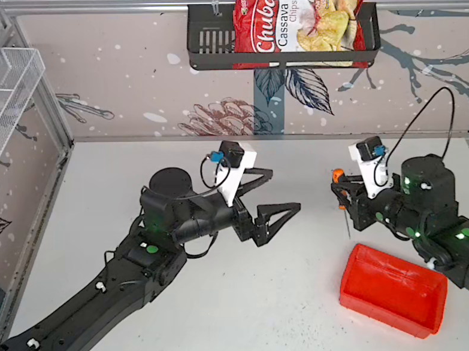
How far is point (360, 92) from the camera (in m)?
1.174
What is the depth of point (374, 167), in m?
0.650
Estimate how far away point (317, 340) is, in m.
0.872
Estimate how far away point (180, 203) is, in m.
0.578
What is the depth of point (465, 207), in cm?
108.3
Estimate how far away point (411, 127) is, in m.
0.642
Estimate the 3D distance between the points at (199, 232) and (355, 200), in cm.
24.8
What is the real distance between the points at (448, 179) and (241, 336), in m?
0.519
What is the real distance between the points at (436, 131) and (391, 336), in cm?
66.1
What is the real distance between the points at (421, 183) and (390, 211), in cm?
9.1
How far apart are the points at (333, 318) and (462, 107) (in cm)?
71.0
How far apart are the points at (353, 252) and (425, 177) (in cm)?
39.2
